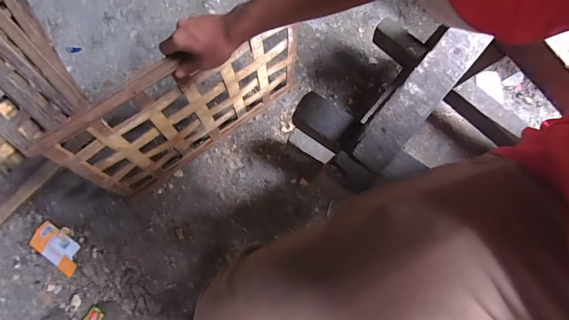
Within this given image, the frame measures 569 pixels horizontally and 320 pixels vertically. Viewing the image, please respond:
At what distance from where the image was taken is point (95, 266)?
0.732m

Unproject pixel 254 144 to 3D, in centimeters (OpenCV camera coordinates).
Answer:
(-7.6, -4.0, 81.3)

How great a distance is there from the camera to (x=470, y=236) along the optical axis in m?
0.280

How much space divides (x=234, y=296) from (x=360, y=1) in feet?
1.164

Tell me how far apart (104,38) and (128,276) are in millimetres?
666

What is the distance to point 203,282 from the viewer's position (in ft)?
2.296

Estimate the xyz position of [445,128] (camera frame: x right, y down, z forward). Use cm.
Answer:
(40.7, -7.9, 81.5)

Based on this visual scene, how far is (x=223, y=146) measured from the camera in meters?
0.824

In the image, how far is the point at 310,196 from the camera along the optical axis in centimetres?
77.5

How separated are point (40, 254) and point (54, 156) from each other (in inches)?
14.59

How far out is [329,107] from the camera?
441 mm

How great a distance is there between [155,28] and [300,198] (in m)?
0.645

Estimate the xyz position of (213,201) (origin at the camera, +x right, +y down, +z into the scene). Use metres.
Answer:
(-0.169, 0.100, 0.769)

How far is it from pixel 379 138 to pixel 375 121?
0.074 ft

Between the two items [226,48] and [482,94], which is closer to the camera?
[226,48]

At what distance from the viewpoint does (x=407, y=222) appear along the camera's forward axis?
278 mm

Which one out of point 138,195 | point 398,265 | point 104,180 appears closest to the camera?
point 398,265

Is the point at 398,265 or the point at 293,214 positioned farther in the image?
the point at 293,214

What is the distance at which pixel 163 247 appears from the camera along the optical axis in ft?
2.401

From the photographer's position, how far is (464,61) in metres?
0.418

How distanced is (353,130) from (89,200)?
66.3 centimetres

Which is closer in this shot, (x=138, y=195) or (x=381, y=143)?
(x=381, y=143)

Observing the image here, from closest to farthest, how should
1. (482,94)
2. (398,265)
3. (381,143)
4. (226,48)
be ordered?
(398,265)
(381,143)
(226,48)
(482,94)
